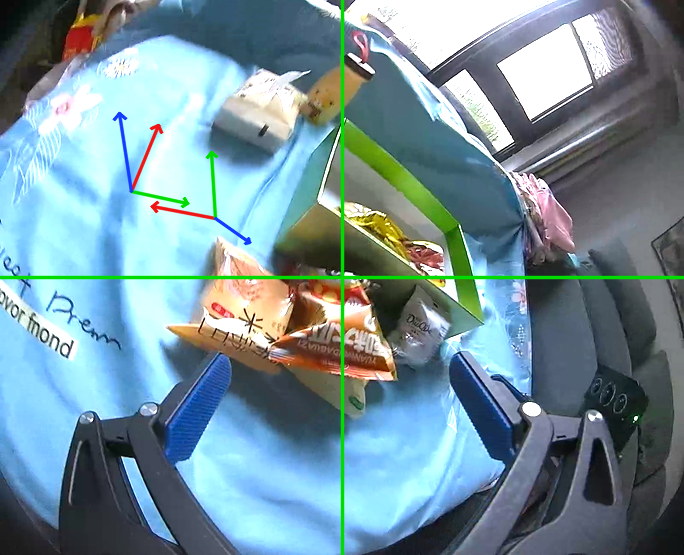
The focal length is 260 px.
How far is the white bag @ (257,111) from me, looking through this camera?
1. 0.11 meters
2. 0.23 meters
2. 0.23 meters
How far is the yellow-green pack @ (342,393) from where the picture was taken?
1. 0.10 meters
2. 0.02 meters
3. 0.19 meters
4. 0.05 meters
3. 0.19 meters
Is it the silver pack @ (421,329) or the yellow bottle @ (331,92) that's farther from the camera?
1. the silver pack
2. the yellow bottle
2. the yellow bottle
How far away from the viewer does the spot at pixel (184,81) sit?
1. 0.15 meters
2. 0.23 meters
2. 0.23 meters
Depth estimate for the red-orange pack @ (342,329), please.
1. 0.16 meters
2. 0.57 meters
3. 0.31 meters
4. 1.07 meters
1. 0.16 meters
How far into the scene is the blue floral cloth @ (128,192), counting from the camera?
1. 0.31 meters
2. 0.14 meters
2. 0.14 meters
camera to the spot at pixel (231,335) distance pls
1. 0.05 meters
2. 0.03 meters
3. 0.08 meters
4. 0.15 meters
4. 0.15 meters
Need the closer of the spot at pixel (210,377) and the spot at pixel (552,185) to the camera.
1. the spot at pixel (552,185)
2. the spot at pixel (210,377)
2. the spot at pixel (210,377)
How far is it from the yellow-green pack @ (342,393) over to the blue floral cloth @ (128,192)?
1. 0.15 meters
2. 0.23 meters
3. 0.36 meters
2. 0.23 meters
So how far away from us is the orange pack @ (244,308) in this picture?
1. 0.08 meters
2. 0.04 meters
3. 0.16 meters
3. 0.16 meters
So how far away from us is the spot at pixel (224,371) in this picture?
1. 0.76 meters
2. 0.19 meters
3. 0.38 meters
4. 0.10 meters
4. 0.10 meters
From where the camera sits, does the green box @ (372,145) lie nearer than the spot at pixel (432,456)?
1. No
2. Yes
1. No
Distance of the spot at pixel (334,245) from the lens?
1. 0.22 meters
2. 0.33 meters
1. 0.22 meters
